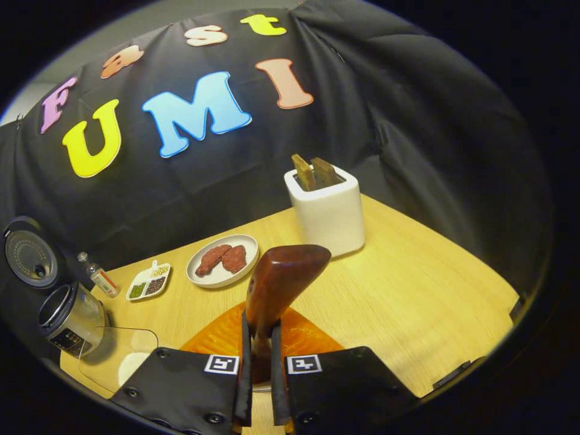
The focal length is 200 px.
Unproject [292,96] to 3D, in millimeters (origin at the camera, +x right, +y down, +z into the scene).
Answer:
(32, -556, 645)

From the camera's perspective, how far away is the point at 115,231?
55.5cm

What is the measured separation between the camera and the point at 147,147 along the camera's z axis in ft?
1.732

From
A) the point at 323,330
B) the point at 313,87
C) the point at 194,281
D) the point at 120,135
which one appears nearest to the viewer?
the point at 323,330

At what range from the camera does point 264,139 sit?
0.674 m

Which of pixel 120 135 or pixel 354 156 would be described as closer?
pixel 120 135

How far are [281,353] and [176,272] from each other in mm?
527

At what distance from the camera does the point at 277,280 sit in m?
0.081

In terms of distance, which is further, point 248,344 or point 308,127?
point 308,127

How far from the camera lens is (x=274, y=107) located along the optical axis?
0.642m

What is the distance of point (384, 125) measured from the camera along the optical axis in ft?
2.203

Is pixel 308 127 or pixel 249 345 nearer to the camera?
pixel 249 345

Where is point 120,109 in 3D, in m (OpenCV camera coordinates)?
(-0.644, -0.514, 0.411)

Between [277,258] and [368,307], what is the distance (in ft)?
0.858

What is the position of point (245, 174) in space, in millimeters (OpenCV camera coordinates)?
(-162, -184, 694)

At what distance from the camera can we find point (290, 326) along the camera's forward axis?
0.102 meters

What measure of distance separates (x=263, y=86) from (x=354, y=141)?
1.538 feet

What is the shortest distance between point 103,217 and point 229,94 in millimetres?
766

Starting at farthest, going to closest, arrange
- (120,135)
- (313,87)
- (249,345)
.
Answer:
1. (313,87)
2. (120,135)
3. (249,345)

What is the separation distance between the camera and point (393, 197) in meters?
0.802

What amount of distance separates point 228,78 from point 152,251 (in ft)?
2.847

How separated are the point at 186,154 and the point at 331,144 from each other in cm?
59.3

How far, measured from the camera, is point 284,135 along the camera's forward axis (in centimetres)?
69.2
